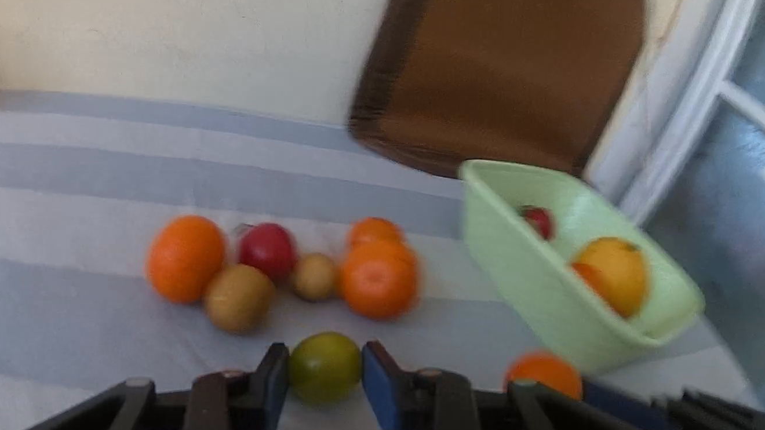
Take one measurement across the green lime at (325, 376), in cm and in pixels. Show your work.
Real span ~ 2.5 cm
Edge pixels: (325, 332), (325, 405)
Span in pixels = 405 - 332 = 73 px
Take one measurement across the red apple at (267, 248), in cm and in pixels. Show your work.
Real span ~ 2.8 cm
Edge pixels: (244, 234), (296, 265)
Span in pixels = sqrt((296 - 244)**2 + (265 - 234)**2) = 61 px
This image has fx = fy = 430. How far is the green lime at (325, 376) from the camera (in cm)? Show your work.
Depth = focal length * real span / span in pixels = 430 * 2.5 / 73 = 14.7 cm
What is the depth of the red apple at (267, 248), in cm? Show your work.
Depth = focal length * real span / span in pixels = 430 * 2.8 / 61 = 19.7 cm
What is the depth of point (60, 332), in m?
0.14
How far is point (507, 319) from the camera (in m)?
0.24
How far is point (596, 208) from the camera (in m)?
0.32
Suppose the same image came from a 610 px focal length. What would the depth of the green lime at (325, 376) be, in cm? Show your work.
Depth = focal length * real span / span in pixels = 610 * 2.5 / 73 = 20.9 cm
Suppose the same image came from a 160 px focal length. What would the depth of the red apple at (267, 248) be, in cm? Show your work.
Depth = focal length * real span / span in pixels = 160 * 2.8 / 61 = 7.3 cm
